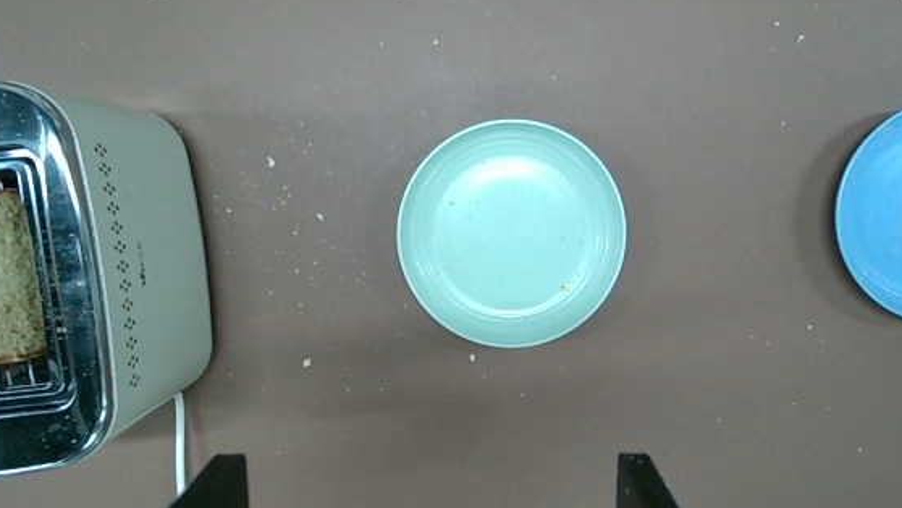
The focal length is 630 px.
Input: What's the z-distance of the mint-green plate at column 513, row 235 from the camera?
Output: About 56.0 centimeters.
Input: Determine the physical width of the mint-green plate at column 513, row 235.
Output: About 19.9 centimeters.
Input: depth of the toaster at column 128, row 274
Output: About 42.3 centimeters.
